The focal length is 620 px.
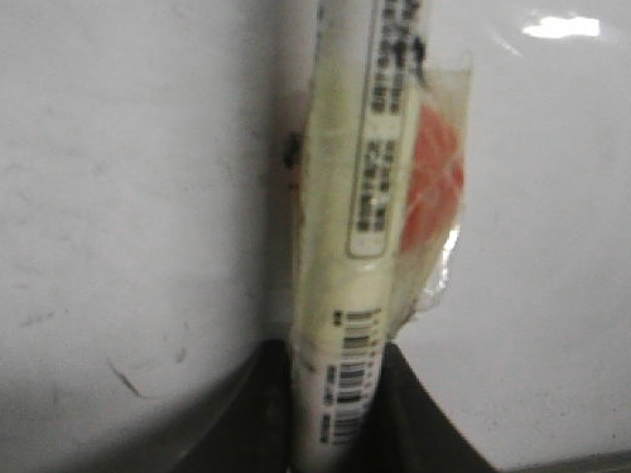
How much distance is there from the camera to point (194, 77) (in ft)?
0.314

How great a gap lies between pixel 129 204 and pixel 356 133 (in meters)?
0.042

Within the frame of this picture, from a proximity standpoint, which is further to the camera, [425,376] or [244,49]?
[425,376]

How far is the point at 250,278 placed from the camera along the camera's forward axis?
11.2cm

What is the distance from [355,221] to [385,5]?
2.8 centimetres

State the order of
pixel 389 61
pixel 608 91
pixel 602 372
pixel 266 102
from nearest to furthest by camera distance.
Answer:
pixel 389 61 → pixel 266 102 → pixel 608 91 → pixel 602 372

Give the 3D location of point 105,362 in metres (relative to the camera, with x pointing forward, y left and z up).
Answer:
(0.111, 0.036, -0.022)

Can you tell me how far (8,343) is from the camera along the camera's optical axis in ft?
0.346

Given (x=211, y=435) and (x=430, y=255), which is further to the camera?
(x=430, y=255)

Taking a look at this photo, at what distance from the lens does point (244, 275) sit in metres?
0.112

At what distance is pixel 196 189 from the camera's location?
104 mm

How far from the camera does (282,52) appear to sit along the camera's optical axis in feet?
0.325

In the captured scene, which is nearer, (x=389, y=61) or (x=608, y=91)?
(x=389, y=61)

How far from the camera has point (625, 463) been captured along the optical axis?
160 mm

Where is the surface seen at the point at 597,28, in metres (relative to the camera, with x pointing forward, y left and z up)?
(0.116, -0.053, 0.039)

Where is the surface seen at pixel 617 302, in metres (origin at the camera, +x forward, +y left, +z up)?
(0.142, -0.069, -0.015)

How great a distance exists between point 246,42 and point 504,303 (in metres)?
0.076

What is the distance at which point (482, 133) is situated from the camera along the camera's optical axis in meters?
0.117

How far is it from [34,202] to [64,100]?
17 mm

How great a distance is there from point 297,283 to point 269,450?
25 mm

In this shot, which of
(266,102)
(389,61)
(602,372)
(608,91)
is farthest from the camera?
(602,372)

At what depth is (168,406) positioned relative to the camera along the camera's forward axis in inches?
4.61
